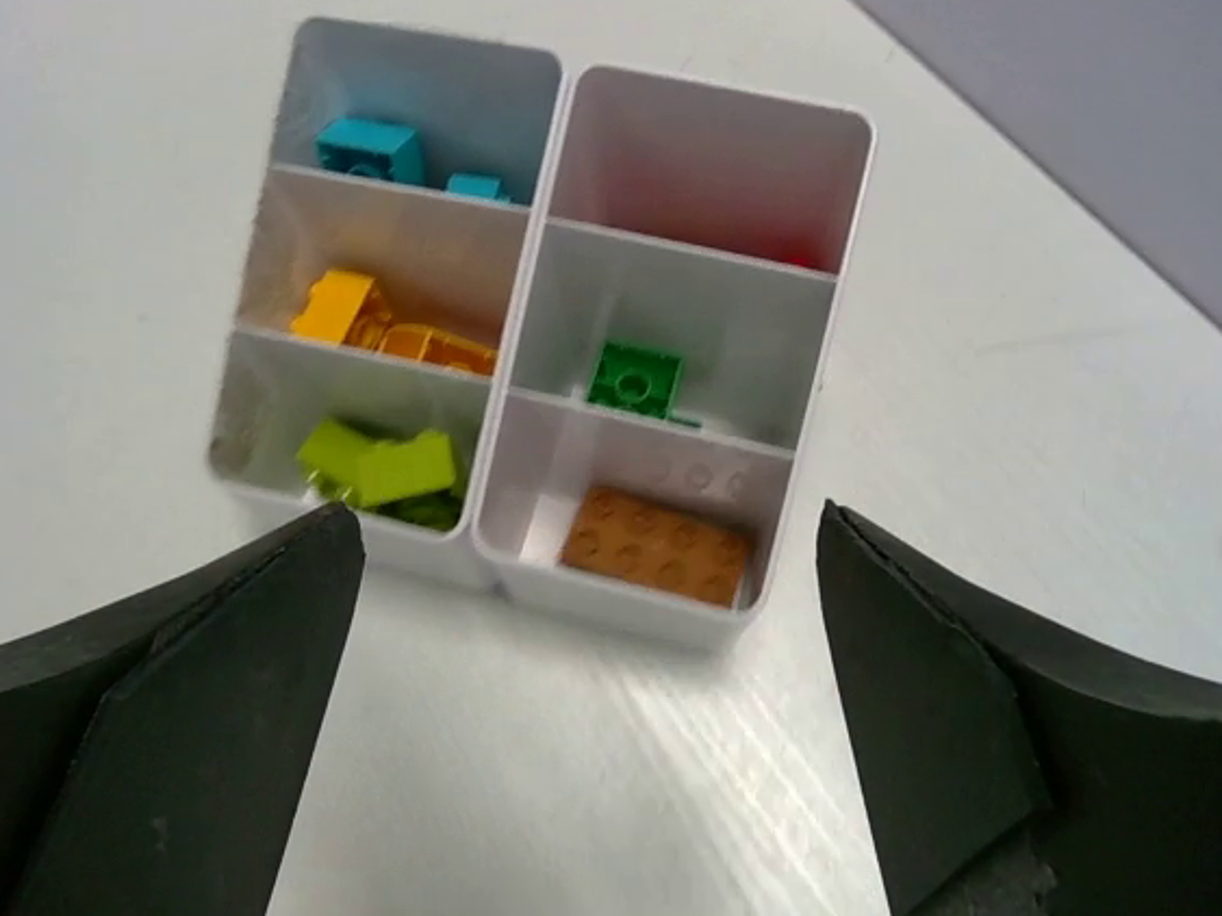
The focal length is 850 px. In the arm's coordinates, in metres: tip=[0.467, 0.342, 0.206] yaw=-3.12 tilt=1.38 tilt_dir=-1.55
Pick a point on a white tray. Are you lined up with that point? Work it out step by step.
White tray: at (663, 189)
Going straight down, the gripper lands at: (599, 717)
Gap right in the image ≈ 0.021 m
Gap up in the image ≈ 0.166 m
Image right, in the arm's axes = (cos(yaw), sin(yaw)) = (cos(-3.12), sin(-3.12)) = (-1.000, -0.022)
Image up, in the arm's axes = (-sin(yaw), cos(yaw)) = (0.022, -1.000)
Move = gap right · image right + gap up · image up = 0.021 · (-1.000, -0.022) + 0.166 · (0.022, -1.000) = (-0.017, -0.166) m
Goal = tip + move = (0.467, 0.342) + (-0.017, -0.166) = (0.450, 0.176) m
Length of the move = √((-0.017)² + (-0.166)²) = 0.167 m
Lined up (within 0.02 m)? 0.167 ≥ 0.02, so no
